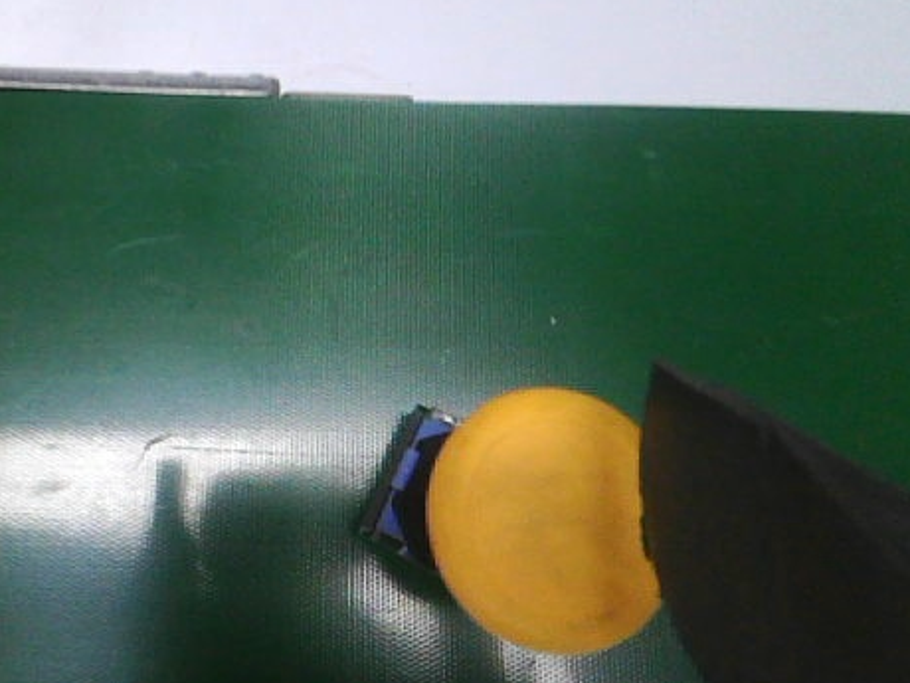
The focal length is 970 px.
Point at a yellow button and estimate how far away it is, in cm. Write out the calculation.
Location: (535, 501)
Endpoints: (523, 390), (555, 649)
Apparent span = √((555 − 523)² + (649 − 390)²) = 261 px
Physical span ≈ 3.4 cm
Depth = focal length × physical span ÷ apparent span = 970 × 3.4 ÷ 261 = 12.6 cm
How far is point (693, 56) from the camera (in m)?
0.317
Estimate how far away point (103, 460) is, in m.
0.217
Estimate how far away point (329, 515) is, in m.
0.214
